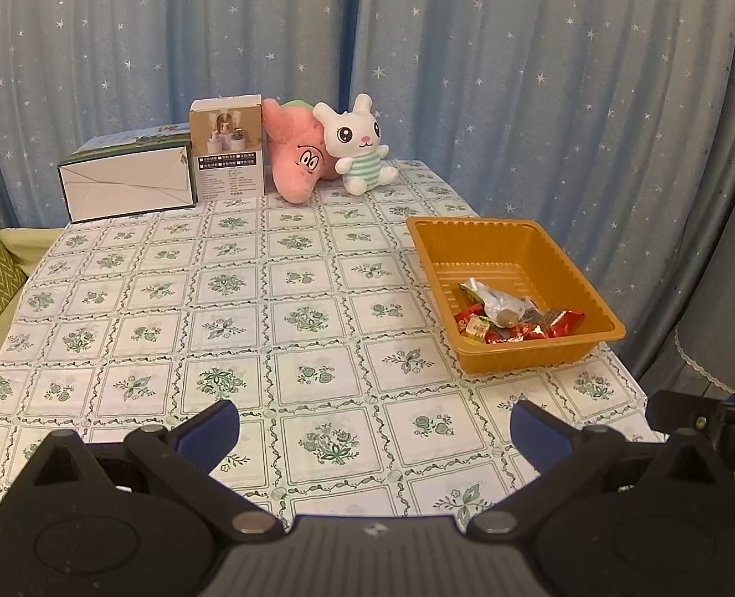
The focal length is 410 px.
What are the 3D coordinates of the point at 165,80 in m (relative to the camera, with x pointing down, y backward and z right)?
(-0.581, -0.895, -0.537)

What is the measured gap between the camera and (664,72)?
0.82 metres

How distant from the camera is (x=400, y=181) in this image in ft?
2.88

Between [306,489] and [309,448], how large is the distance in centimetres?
4.3

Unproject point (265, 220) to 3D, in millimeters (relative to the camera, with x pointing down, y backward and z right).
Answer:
(-137, -702, -178)

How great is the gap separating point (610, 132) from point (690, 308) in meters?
0.66

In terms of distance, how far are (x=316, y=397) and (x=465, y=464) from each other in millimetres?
163

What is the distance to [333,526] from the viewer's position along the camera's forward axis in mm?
59

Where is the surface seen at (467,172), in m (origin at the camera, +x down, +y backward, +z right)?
(-0.347, -1.081, 0.273)

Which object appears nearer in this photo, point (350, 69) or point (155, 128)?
point (155, 128)

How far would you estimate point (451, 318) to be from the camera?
42.3 centimetres

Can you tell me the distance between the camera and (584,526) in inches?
2.07

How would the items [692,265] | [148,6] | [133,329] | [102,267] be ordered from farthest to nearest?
[692,265]
[148,6]
[102,267]
[133,329]

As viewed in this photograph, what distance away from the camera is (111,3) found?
2.339 ft

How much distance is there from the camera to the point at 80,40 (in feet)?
2.53

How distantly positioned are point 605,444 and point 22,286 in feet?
5.11

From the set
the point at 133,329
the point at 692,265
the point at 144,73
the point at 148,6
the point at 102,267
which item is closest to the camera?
the point at 133,329

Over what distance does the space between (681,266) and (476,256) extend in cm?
102.0

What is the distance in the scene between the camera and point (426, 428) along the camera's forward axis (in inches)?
15.33

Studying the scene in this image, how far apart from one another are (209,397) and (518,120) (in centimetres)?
98.3

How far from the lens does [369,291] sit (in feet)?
1.84

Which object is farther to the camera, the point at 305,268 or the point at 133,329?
the point at 305,268

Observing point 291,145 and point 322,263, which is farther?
point 291,145
